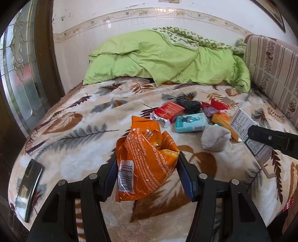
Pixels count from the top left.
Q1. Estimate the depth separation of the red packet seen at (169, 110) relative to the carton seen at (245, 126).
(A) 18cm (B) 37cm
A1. (A)

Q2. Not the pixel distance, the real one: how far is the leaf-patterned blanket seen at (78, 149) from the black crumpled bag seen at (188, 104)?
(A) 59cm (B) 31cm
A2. (B)

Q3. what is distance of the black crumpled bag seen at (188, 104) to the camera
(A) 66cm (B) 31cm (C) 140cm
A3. (B)

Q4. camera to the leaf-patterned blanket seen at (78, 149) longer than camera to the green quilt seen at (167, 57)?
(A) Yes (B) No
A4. (B)

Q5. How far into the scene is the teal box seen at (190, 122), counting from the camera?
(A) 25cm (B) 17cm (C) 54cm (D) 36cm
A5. (A)

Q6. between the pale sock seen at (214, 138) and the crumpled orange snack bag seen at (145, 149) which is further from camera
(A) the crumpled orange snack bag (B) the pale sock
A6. (B)

